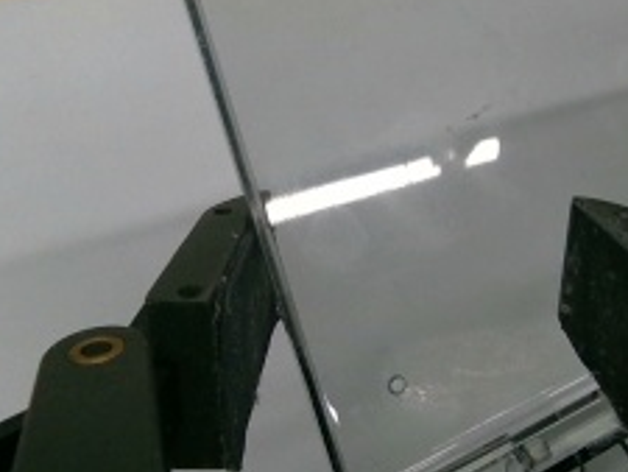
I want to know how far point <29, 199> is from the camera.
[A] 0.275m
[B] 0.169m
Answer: B
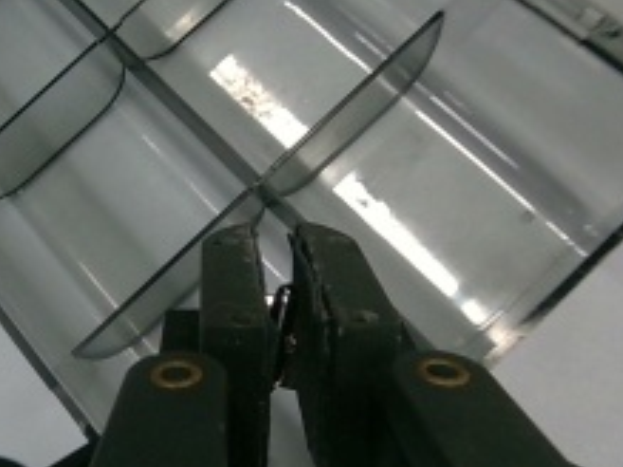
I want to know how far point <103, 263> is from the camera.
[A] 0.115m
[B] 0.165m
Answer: B
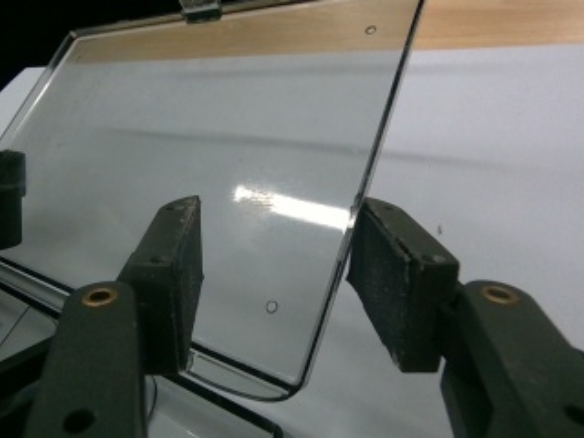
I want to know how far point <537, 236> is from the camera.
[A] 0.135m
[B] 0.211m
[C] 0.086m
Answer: A
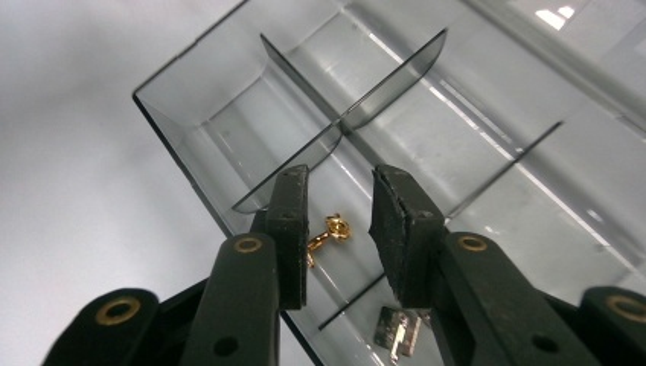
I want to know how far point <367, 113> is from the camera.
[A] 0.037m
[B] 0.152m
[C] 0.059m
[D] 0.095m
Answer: B
